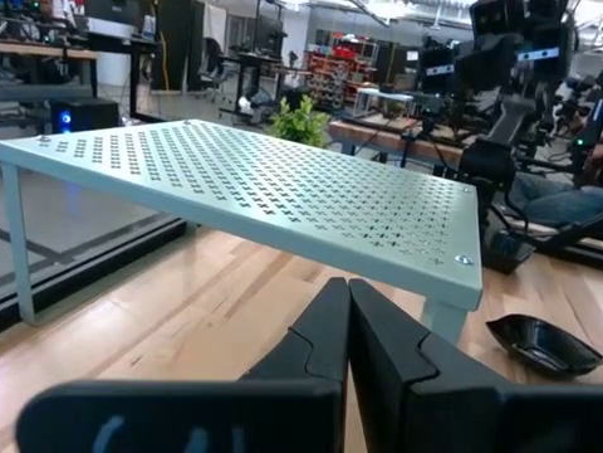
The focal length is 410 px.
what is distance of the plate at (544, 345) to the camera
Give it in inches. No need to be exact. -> 16
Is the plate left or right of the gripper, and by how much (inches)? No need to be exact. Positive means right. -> 9
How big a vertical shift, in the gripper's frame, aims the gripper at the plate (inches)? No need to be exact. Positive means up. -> -8
